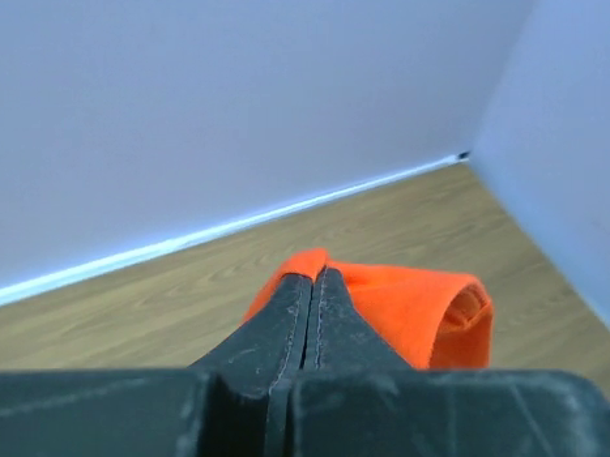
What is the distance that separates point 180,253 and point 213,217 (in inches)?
2.79

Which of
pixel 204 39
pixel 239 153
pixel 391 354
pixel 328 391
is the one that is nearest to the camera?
pixel 328 391

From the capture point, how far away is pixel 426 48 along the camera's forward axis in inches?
27.44

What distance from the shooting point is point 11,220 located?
2.004 ft

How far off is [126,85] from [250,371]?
53.2 centimetres

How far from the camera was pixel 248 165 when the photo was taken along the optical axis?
28.12 inches

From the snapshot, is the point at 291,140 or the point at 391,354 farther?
the point at 291,140

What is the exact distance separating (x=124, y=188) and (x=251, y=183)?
0.176 m

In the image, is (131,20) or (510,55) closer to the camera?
(131,20)

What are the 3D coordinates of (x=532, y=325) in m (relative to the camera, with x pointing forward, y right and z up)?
(0.719, 0.328, -0.140)

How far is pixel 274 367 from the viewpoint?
0.254 feet

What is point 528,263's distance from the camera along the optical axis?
0.789m

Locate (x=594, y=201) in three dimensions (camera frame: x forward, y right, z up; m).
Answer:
(0.734, 0.433, 0.040)

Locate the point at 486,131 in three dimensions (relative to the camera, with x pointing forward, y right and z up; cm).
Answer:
(89.4, 32.6, 17.4)

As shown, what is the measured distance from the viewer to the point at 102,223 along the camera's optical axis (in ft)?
2.224

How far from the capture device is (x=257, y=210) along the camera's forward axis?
0.794 m

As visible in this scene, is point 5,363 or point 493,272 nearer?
point 5,363

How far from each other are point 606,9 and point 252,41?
1.521 ft

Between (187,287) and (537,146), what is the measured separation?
58.3 cm

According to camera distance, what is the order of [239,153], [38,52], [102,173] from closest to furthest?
[38,52] < [102,173] < [239,153]

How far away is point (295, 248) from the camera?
30.10 inches

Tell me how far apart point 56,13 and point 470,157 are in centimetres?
72.4

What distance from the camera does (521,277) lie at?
2.527ft
